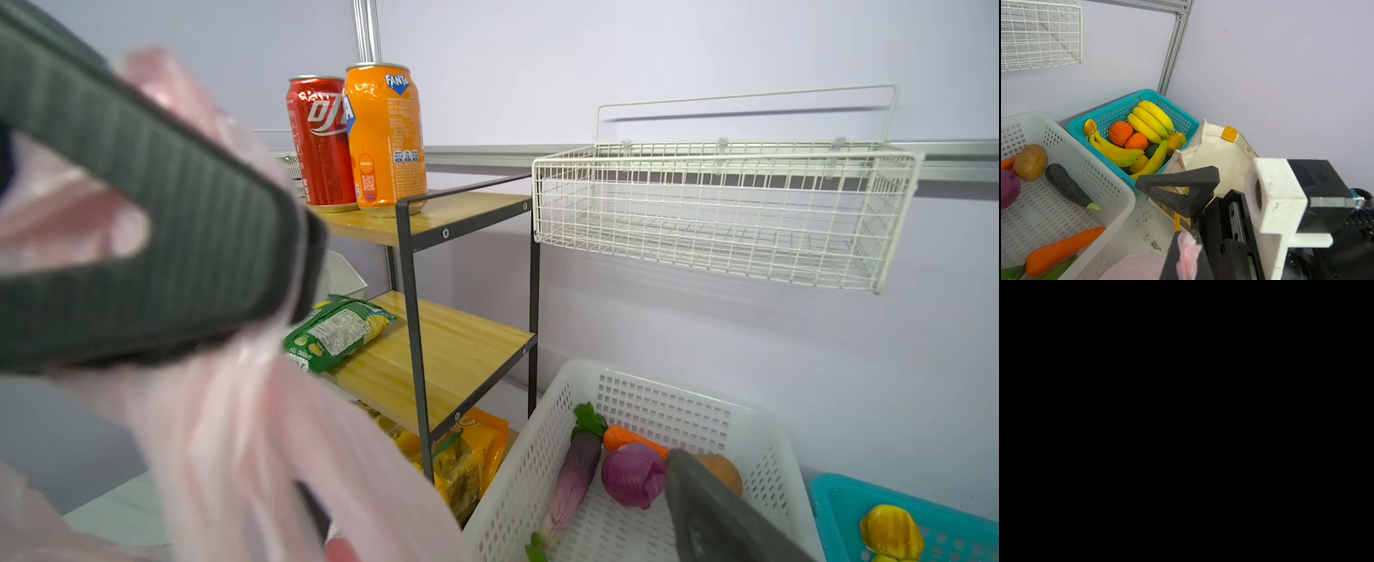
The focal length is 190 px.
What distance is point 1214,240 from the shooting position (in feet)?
0.573

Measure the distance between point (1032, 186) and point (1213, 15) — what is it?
670mm

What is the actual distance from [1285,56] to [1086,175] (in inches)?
23.60

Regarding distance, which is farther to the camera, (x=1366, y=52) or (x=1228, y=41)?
(x=1228, y=41)

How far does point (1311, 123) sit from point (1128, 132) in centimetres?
54.2

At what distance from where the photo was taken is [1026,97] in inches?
17.82

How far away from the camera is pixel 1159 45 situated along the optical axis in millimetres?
680

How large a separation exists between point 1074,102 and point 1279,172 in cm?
59.8

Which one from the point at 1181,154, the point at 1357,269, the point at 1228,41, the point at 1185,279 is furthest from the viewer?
the point at 1228,41

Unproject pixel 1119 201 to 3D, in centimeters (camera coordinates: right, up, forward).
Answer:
(-15.1, -12.6, 43.5)

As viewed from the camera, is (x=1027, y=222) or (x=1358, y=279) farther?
(x=1027, y=222)

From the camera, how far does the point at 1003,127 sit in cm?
43.0

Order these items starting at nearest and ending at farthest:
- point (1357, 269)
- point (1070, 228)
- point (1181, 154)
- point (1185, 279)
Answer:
1. point (1185, 279)
2. point (1357, 269)
3. point (1181, 154)
4. point (1070, 228)

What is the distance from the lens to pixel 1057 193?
0.465m

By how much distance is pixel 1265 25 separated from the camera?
0.541 meters

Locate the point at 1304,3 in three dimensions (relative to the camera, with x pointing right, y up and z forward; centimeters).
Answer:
(29.3, 32.0, 47.4)

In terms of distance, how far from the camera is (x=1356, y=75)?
0.465 meters

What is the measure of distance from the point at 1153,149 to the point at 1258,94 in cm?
36.9

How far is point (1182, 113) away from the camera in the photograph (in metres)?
0.706

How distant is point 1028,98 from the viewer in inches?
17.97

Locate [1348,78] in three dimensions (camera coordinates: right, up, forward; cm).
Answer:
(39.8, 14.4, 47.6)

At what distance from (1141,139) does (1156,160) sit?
0.104 meters
